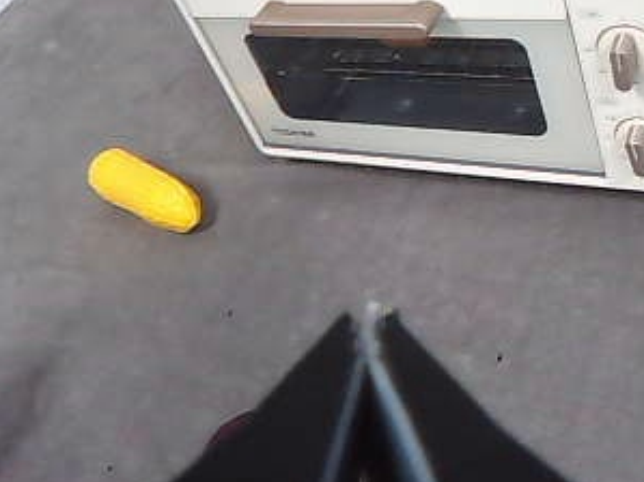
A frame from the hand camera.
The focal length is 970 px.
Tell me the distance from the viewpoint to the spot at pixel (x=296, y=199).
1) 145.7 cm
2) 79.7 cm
2)
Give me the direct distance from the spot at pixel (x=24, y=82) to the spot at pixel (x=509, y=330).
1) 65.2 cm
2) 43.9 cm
1)
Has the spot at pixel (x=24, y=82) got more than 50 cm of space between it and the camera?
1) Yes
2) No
1)
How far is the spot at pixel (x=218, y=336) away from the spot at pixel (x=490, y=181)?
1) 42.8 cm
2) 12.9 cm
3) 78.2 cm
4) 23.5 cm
4)
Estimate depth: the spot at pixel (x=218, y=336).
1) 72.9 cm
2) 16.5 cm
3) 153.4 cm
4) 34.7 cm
1)
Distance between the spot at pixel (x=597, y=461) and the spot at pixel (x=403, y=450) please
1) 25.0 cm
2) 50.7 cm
2)
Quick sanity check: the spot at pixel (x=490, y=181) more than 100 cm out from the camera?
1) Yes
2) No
2)
